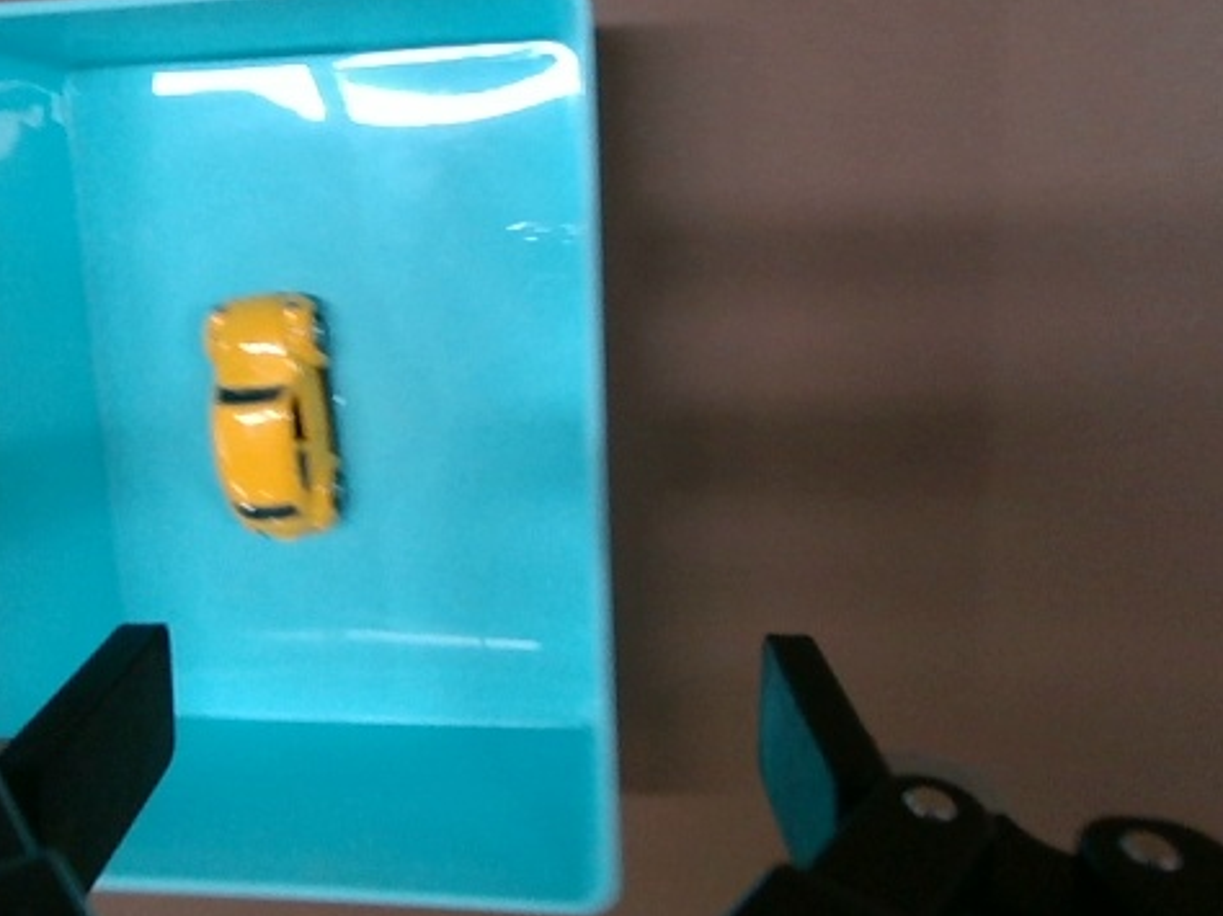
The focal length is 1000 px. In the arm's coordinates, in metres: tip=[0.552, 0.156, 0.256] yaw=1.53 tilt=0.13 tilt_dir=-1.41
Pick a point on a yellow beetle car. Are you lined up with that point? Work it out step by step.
Yellow beetle car: pixel (274, 429)
Where the gripper would land: (585, 390)
Offset right in the picture ≈ -0.126 m
Offset up in the picture ≈ -0.012 m
Picture right, in the arm's axes = (cos(yaw), sin(yaw)) = (cos(1.53), sin(1.53)) = (0.041, 0.999)
Picture up, in the arm's axes = (-sin(yaw), cos(yaw)) = (-0.999, 0.041)
Move = offset right * picture right + offset up * picture up = -0.126 * (0.041, 0.999) + (-0.012) * (-0.999, 0.041) = (0.007, -0.126) m
Goal = tip + move = (0.552, 0.156) + (0.007, -0.126) = (0.559, 0.030) m
Distance to move = sqrt(0.007^2 + (-0.126)^2) = 0.126 m
Lined up (within 0.02 m)? 0.126 >= 0.02, so no
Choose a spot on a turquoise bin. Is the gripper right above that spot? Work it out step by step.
Turquoise bin: pixel (107, 166)
Where the gripper would land: (585, 390)
Offset right in the picture ≈ -0.204 m
Offset up in the picture ≈ 0.098 m
Picture right, in the arm's axes = (cos(yaw), sin(yaw)) = (cos(1.53), sin(1.53)) = (0.041, 0.999)
Picture up, in the arm's axes = (-sin(yaw), cos(yaw)) = (-0.999, 0.041)
Move = offset right * picture right + offset up * picture up = -0.204 * (0.041, 0.999) + 0.098 * (-0.999, 0.041) = (-0.106, -0.200) m
Goal = tip + move = (0.552, 0.156) + (-0.106, -0.200) = (0.446, -0.044) m
Distance to move = sqrt((-0.106)^2 + (-0.200)^2) = 0.226 m
Lined up (within 0.02 m)? 0.226 >= 0.02, so no
